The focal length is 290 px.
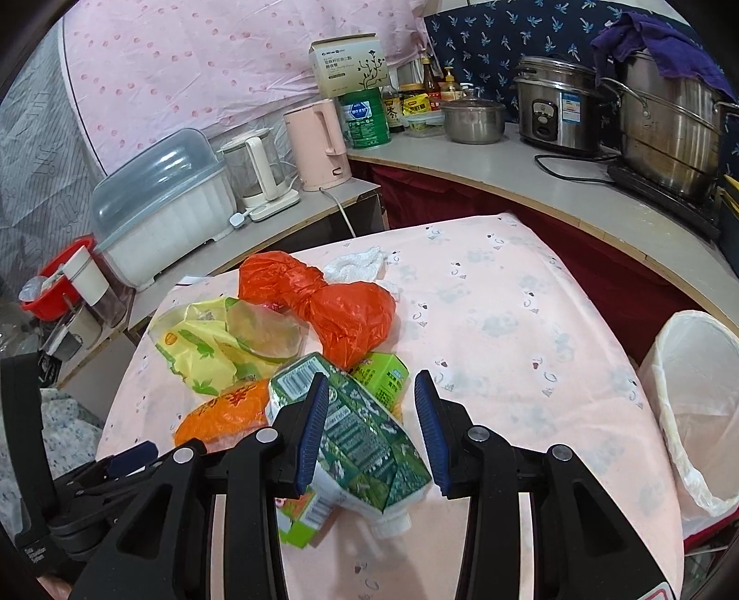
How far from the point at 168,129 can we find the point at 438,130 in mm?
799

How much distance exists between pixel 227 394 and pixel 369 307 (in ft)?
0.492

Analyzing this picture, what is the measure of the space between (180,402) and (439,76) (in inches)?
47.01

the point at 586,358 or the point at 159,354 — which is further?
the point at 159,354

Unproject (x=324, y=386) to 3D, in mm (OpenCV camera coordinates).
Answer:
(-19, 31, 112)

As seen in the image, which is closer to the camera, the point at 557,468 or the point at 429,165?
the point at 557,468

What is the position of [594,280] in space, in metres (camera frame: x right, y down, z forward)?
(0.421, -0.056, 0.420)

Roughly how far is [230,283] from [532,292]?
43.9 cm

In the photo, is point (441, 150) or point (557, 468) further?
point (441, 150)

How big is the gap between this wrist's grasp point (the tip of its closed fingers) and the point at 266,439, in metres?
0.063

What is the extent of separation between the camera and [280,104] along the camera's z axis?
27.41 inches

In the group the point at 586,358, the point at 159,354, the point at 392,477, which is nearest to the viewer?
the point at 392,477

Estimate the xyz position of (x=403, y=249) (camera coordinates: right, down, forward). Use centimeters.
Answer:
(4.4, -8.4, 38.4)

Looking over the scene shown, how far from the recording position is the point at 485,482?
0.191ft

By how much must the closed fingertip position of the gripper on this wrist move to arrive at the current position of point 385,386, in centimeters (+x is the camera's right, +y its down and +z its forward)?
(1.0, 2.0, 8.0)

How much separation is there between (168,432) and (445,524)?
0.984 feet

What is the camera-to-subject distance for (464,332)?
10.53 inches

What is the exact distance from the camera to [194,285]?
18.55 inches

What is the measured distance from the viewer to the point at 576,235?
35.1 centimetres

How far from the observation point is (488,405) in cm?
21.0

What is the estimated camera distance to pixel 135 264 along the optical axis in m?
0.512

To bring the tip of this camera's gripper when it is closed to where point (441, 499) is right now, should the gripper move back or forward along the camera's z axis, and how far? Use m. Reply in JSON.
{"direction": "forward", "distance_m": 0.037}

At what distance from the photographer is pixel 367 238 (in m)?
0.426

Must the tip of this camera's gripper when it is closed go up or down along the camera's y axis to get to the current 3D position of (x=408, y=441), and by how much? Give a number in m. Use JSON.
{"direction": "down", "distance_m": 0.051}

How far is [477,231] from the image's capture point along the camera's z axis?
37.6 cm

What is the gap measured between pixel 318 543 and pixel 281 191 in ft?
2.377

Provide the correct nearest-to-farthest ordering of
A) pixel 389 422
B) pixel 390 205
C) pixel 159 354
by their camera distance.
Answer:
1. pixel 389 422
2. pixel 159 354
3. pixel 390 205
